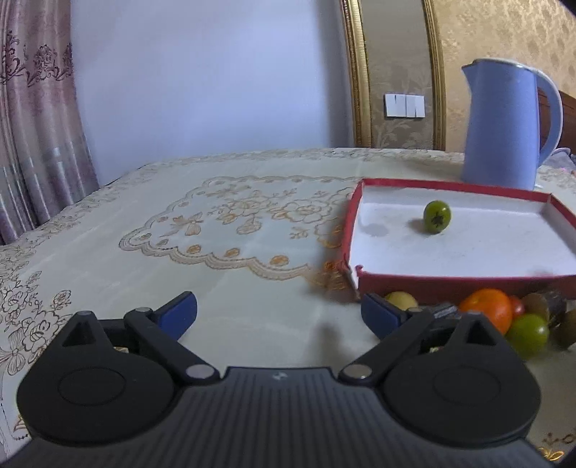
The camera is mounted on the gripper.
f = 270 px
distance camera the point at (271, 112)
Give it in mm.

I'd say 999 millimetres.

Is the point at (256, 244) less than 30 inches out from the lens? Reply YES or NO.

YES

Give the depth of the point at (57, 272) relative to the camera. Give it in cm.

The depth is 27.0 centimetres.

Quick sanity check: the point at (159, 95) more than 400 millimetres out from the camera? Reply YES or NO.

YES

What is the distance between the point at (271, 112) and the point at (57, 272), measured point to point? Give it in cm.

Roughly 93.7 centimetres.

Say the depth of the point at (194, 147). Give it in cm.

The camera is 106.5 centimetres from the point at (194, 147).

